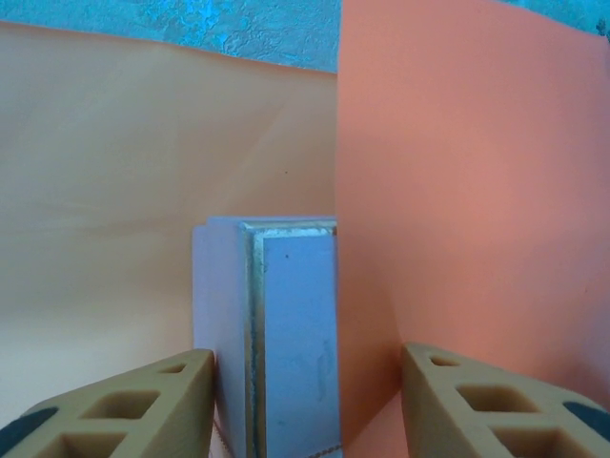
If the arm reached for the image centre instead of the paper near (x=132, y=140), which way would it need to shift to reach the paper near (x=132, y=140), left or right?
[A] left
[B] right
Answer:
A
Drag the paper near (x=132, y=140) horizontally toward the nearest side edge of the frame. Which of its sides is at the back, left or right?
[A] left
[B] right
Answer:
B
